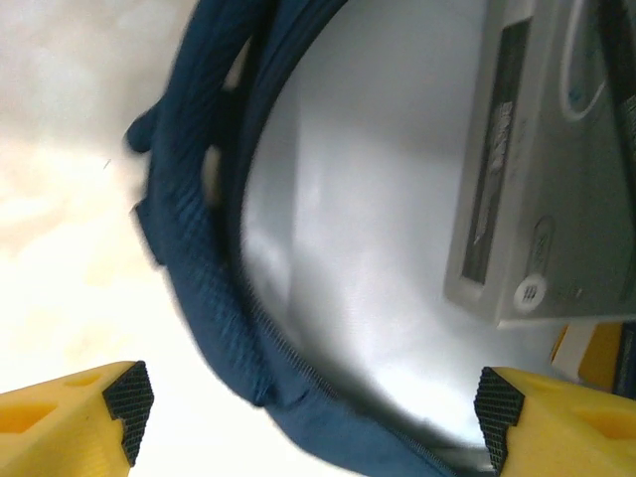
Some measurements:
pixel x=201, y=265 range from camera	137 mm.
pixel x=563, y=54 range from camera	135 mm.
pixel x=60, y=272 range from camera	156 mm.
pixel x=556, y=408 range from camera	69 mm.
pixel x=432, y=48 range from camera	177 mm.
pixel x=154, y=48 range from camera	148 mm.
